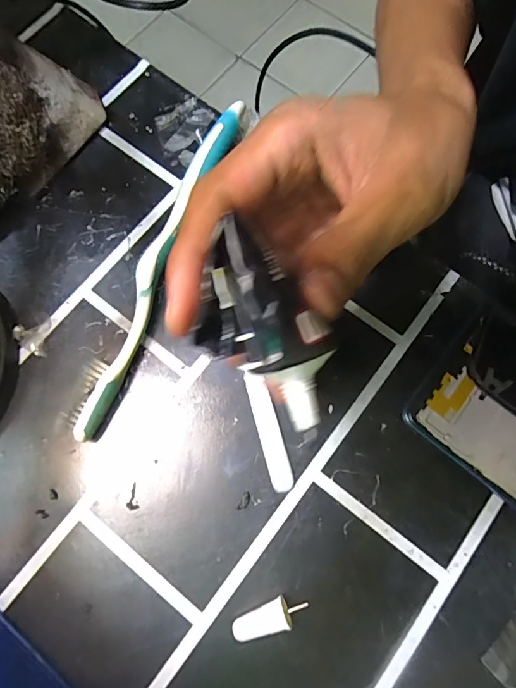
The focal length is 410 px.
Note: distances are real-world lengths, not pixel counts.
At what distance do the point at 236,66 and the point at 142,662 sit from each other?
4.731 ft

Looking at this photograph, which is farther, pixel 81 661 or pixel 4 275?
pixel 4 275

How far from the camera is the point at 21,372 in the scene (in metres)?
0.196

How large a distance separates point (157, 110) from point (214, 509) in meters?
0.214

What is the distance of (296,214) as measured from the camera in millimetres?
163

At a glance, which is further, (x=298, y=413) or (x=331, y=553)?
(x=331, y=553)

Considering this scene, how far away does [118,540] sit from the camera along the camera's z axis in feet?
0.580

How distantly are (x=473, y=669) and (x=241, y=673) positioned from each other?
92 mm

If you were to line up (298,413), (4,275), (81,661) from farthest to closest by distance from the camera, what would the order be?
(4,275) > (81,661) > (298,413)

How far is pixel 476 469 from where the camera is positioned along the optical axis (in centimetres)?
17.1

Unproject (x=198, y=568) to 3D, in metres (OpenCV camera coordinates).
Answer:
(-0.025, 0.095, 0.174)

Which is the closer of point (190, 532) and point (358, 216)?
point (358, 216)

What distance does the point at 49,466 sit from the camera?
185 mm

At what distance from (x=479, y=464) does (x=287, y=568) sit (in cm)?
9.2

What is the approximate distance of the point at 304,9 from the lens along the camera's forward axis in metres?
1.315

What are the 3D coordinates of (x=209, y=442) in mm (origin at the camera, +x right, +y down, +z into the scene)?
(-22, 45, 187)

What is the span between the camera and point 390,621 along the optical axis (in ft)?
0.551

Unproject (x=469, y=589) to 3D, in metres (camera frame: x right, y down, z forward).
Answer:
(0.088, 0.102, 0.171)

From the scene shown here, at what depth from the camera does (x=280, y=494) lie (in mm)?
181

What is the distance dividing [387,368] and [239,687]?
148 mm

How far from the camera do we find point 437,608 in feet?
0.555

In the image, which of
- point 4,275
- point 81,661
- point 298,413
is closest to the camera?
point 298,413
